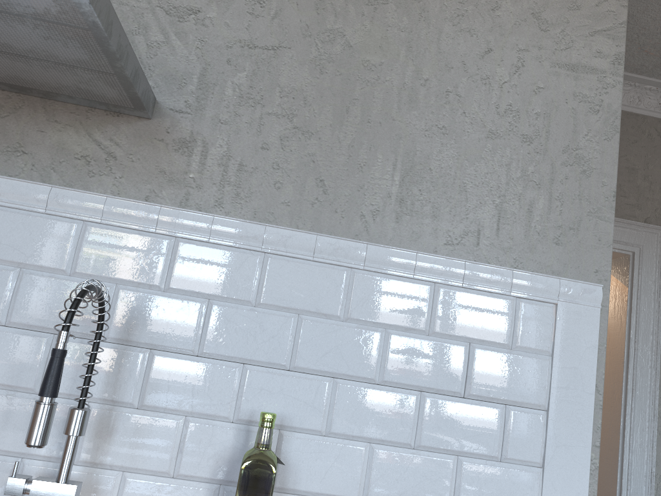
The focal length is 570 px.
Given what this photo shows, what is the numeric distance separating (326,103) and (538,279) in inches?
25.3

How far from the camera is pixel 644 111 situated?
3.75 metres

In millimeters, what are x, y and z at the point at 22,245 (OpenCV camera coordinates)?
(-680, -6, 1167)

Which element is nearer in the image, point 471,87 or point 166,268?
point 166,268

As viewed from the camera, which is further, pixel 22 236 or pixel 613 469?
pixel 613 469

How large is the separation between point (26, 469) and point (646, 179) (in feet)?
12.1

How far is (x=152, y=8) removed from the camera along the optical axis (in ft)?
4.41

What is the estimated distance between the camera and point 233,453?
3.76ft

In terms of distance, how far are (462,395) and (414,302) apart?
22 centimetres

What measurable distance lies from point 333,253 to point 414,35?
23.7 inches

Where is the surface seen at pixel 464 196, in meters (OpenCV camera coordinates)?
(0.26, -0.12, 1.36)

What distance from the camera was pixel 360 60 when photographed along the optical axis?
1.39 meters

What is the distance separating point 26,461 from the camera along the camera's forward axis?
1.10 metres

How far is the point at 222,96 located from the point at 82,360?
2.13 ft

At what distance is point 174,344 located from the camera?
46.1 inches

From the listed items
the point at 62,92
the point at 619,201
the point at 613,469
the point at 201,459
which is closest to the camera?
the point at 201,459

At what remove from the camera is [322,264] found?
4.10ft

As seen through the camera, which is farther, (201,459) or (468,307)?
(468,307)

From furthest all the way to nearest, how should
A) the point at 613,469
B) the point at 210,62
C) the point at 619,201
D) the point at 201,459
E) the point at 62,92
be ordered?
the point at 619,201
the point at 613,469
the point at 210,62
the point at 62,92
the point at 201,459

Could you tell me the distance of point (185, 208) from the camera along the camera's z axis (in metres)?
1.27

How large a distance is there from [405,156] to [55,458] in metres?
0.97

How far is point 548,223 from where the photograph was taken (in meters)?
1.38

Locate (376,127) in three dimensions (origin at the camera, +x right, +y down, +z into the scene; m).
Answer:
(0.05, -0.29, 1.37)
